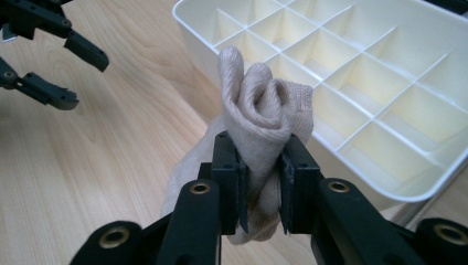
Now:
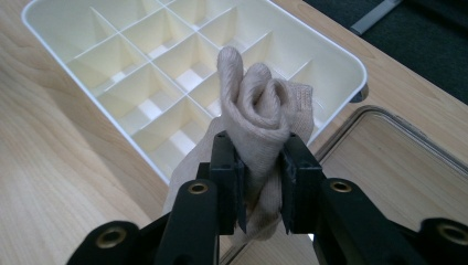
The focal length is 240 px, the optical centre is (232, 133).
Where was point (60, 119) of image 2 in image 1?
[184, 107]
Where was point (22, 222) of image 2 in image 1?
[158, 197]
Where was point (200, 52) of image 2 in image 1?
[316, 49]
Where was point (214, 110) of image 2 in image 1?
[334, 105]
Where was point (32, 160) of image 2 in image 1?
[162, 142]
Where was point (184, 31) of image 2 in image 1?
[302, 29]
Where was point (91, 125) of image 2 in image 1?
[212, 113]
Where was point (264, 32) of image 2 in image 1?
[386, 29]
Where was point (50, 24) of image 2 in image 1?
[187, 21]
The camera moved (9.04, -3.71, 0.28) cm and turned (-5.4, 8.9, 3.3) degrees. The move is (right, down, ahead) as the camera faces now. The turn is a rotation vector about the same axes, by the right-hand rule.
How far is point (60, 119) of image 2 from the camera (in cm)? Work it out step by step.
Same point in image 1: (184, 107)
Lens distortion: small
Without the rotation = (184, 107) rotated by (5.4, -8.9, -3.3) degrees = (140, 86)
Shift in x = 140 - 60 = 80 px
Pixels from centre = 140 - 232 = -92 px
Depth = (focal length * move right - pixels from centre * move ahead) / shift = (240 * 9.04 - (-92) * 0.28) / 80 = (2169.6 - (-25.76)) / 80 = 2195.36 / 80 = 27.4 cm
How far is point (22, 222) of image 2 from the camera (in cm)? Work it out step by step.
Same point in image 1: (158, 197)
Lens distortion: small
Without the rotation = (158, 197) rotated by (5.4, -8.9, -3.3) degrees = (120, 182)
Shift in x = 120 - 22 = 98 px
Pixels from centre = 120 - 232 = -112 px
Depth = (focal length * move right - pixels from centre * move ahead) / shift = (240 * 9.04 - (-112) * 0.28) / 98 = (2169.6 - (-31.36)) / 98 = 2200.96 / 98 = 22.5 cm
